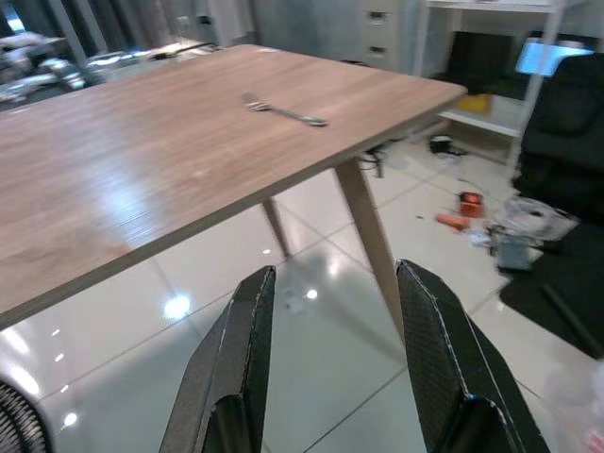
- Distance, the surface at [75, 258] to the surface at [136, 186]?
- It comes to 11.4 cm.
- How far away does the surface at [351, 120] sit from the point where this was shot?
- 46.8 cm or so.
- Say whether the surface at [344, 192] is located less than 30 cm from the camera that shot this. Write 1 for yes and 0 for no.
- 0
